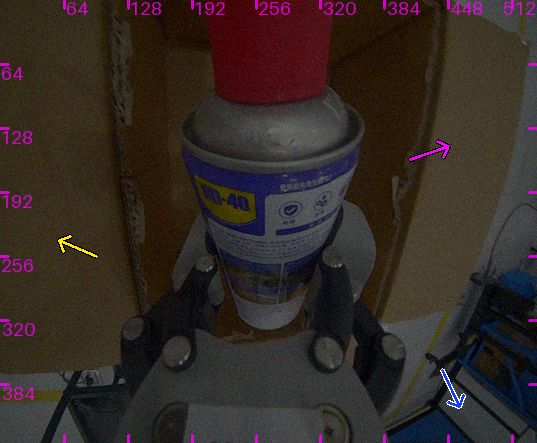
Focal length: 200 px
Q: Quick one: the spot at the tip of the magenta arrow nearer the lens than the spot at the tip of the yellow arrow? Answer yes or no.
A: No.
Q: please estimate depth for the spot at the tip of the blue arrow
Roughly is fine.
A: 2123 millimeters.
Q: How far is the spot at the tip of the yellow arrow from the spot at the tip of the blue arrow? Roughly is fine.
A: 4081 millimeters.
